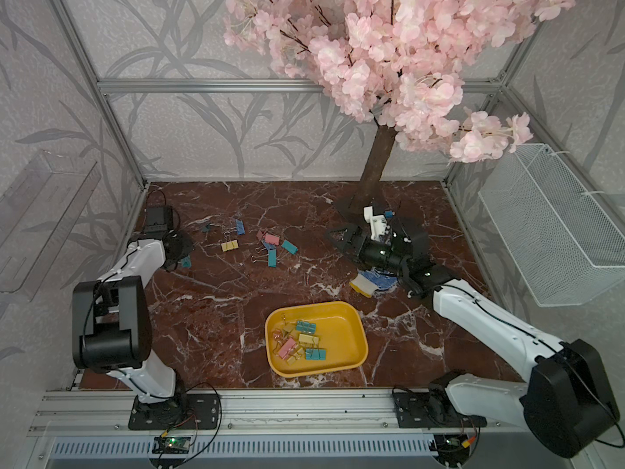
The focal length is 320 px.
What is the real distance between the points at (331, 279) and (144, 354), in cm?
60.4
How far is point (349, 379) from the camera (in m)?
0.799
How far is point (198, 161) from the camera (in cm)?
121.8
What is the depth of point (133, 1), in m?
0.808
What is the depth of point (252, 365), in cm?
82.4
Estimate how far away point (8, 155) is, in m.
0.677
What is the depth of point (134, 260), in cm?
57.2
